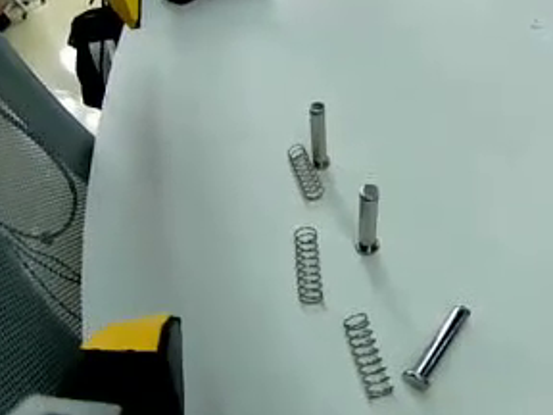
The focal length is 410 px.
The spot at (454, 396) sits 20.0 centimetres from the camera.
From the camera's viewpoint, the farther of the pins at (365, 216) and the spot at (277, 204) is the spot at (277, 204).
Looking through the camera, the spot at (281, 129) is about 36.9 centimetres away.
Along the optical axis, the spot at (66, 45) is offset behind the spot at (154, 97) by 202.0 centimetres.
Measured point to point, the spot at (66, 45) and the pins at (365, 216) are 292.2 centimetres apart.
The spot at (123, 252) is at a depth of 29.9 centimetres.
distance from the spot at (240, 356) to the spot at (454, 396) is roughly 12.6 centimetres
